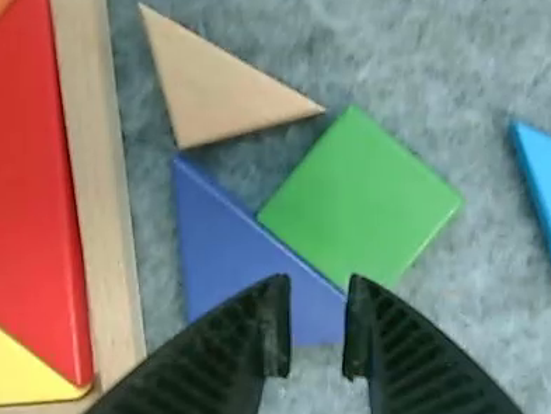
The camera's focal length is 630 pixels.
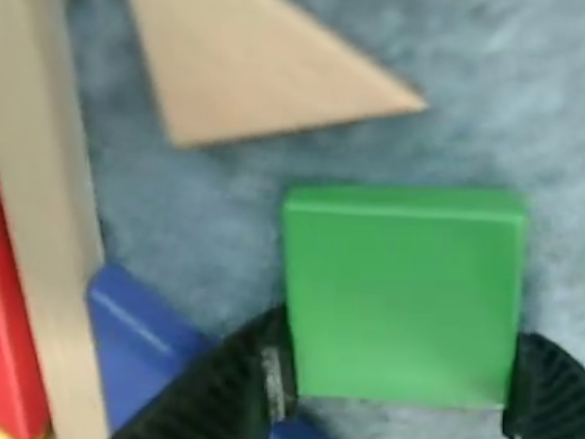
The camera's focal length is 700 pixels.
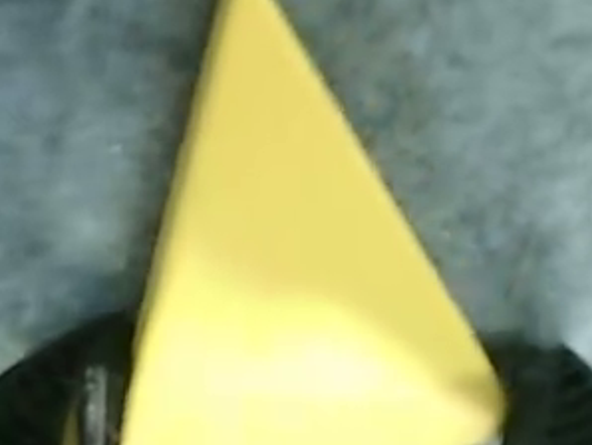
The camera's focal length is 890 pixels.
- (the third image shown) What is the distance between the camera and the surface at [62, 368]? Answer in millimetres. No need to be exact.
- I'd say 105mm.
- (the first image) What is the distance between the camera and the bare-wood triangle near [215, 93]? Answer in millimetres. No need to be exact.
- Approximately 144mm.
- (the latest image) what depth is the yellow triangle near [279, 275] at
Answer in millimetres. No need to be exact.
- 103mm, roughly.
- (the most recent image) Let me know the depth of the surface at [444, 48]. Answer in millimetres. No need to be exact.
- Its depth is about 100mm.
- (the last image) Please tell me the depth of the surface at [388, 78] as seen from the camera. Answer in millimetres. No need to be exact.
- The camera is 101mm from the surface at [388, 78].
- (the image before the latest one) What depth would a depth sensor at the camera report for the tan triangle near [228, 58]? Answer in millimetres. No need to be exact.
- Somewhere near 90mm.
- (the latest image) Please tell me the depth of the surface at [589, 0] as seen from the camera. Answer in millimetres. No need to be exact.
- 99mm from the camera.
